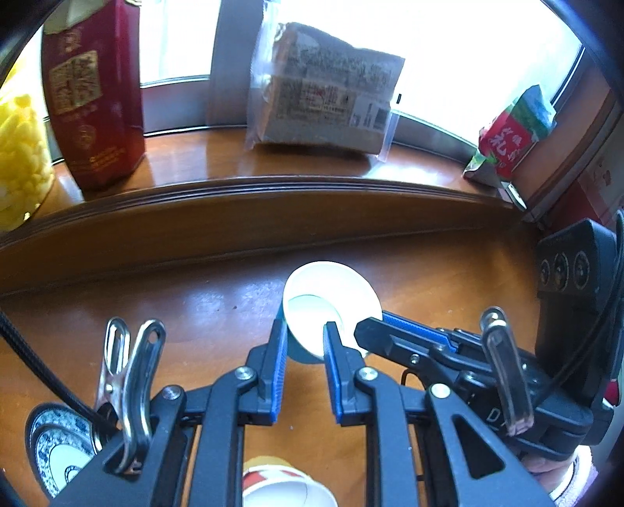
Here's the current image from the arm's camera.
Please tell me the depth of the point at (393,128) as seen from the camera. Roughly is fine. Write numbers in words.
Twenty-two centimetres
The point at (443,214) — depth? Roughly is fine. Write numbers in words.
Thirty-two centimetres
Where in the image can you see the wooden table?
(175,312)
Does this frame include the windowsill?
Yes
